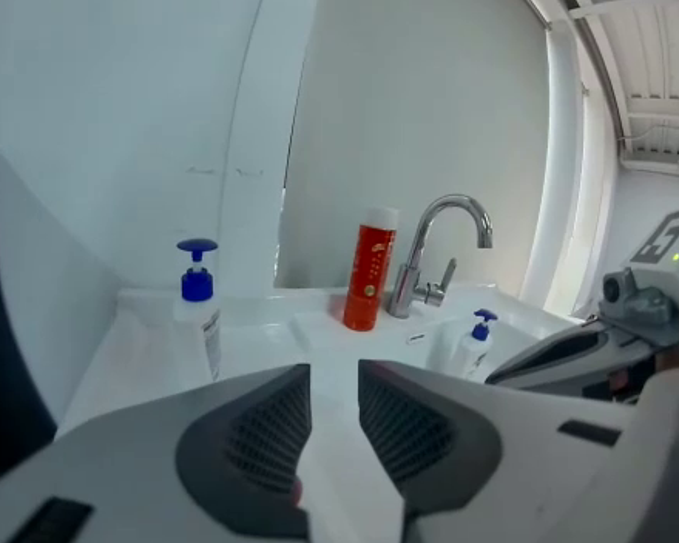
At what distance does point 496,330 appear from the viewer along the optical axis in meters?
0.56

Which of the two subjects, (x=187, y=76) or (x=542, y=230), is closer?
(x=187, y=76)

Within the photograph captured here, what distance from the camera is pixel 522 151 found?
89.5 cm

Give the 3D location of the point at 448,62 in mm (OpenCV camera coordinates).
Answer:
(371, -687, 557)

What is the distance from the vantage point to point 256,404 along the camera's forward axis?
0.236 feet

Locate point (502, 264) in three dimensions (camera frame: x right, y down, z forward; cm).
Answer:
(83.9, -2.1, 106.6)

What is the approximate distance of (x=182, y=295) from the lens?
196 mm

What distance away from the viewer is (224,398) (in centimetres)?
7.1

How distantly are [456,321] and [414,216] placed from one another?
33.4 centimetres

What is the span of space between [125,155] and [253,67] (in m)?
0.23

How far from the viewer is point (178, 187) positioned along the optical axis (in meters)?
0.28

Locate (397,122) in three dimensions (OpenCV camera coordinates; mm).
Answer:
(162, -406, 553)

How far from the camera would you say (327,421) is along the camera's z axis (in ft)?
1.08

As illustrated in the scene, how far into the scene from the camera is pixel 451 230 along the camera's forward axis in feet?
2.58

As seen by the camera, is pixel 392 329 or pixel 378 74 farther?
pixel 378 74

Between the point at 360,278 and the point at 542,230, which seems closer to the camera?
the point at 360,278

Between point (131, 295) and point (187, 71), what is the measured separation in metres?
0.35

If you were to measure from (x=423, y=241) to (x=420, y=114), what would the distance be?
43.4 cm

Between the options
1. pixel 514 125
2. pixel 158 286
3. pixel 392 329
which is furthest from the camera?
pixel 514 125

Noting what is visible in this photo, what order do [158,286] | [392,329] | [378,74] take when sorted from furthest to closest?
[378,74] → [392,329] → [158,286]

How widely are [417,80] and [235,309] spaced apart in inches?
29.84

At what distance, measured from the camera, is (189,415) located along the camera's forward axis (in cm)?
5.8

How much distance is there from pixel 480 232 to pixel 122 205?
53.8 centimetres
